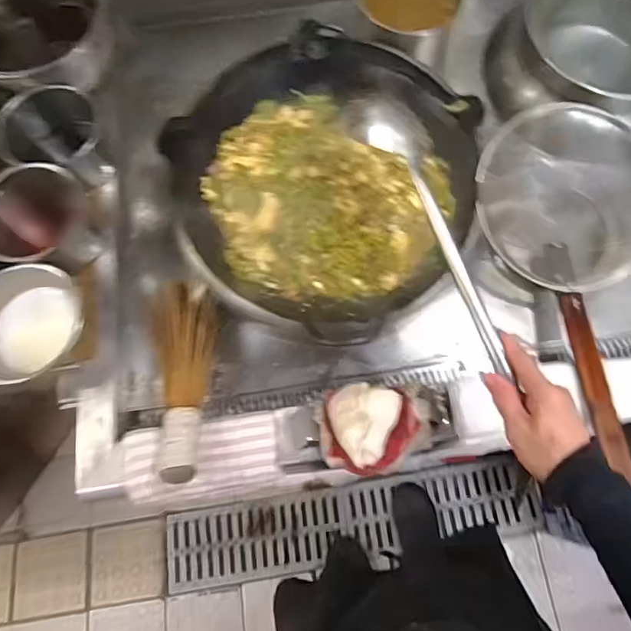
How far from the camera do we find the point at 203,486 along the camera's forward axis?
0.740 m

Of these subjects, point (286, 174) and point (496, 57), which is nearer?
point (286, 174)

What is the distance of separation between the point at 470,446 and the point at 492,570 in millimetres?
171

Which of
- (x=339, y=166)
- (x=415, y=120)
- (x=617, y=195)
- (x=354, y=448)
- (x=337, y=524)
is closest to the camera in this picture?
(x=415, y=120)

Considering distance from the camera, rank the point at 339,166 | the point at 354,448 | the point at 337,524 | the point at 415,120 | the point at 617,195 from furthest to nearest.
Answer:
the point at 337,524, the point at 617,195, the point at 339,166, the point at 354,448, the point at 415,120

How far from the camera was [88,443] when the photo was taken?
0.775 m

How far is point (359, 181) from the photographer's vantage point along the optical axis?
0.729 m

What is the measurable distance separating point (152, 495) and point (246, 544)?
0.799 metres

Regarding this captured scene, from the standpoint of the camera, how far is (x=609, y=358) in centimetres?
79.1

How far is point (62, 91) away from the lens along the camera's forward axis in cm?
78.8

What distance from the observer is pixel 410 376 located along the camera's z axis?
820mm

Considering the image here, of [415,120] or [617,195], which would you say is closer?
[415,120]

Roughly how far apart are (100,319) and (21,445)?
1.128 meters

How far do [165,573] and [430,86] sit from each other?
4.469 feet

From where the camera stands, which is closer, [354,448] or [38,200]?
[354,448]

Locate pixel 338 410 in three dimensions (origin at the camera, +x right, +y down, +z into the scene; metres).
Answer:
(0.035, 0.128, 0.712)

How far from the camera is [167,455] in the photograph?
71.3cm

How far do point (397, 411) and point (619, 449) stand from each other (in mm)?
293

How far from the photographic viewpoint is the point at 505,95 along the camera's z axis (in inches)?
35.90

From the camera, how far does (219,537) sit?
4.757 feet

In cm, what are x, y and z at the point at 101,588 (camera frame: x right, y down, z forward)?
(-55.5, 71.0, 144.1)

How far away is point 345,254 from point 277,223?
0.109m

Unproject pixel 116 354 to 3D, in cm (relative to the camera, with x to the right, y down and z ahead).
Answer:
(-30.9, 5.8, 83.0)
